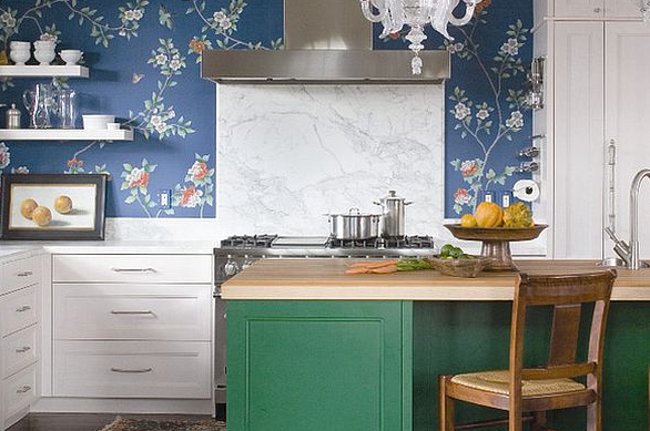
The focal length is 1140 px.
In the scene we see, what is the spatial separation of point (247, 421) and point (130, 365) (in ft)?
7.47

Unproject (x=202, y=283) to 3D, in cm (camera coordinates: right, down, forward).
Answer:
(-63, 35, 579)

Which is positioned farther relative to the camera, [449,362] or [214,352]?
[214,352]

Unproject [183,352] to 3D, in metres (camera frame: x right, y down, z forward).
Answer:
(-0.72, 0.70, 5.81)

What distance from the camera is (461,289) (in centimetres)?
366

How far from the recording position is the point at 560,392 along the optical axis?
3.46 metres

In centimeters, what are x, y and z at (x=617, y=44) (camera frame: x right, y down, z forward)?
(149, -87, 583)

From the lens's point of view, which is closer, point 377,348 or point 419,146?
point 377,348

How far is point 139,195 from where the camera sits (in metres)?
6.39

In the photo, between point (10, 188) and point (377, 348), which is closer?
point (377, 348)

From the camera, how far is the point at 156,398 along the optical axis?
19.2 feet

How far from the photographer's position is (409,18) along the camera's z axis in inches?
153

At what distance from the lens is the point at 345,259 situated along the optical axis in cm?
452

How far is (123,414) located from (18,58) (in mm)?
2034

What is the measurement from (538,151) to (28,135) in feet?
9.10

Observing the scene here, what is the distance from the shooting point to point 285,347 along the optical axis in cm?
365

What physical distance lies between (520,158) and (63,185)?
2.56 metres

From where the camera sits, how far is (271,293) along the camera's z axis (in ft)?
11.9

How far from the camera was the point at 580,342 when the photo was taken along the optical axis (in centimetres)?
400

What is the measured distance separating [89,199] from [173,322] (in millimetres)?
1008

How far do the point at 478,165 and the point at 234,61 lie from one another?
1.52 m
